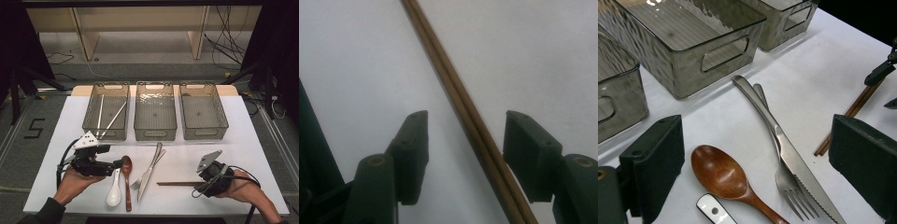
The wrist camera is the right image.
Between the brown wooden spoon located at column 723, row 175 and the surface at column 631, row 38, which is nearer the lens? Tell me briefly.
Closer: the brown wooden spoon located at column 723, row 175
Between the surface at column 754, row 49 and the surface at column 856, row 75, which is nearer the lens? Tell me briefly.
Closer: the surface at column 754, row 49
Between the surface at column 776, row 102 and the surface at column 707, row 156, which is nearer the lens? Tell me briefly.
Closer: the surface at column 707, row 156
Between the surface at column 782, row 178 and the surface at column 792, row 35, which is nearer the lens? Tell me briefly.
Closer: the surface at column 782, row 178
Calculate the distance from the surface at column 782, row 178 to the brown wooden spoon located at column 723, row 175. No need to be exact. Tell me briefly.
Looks like 0.07 m.
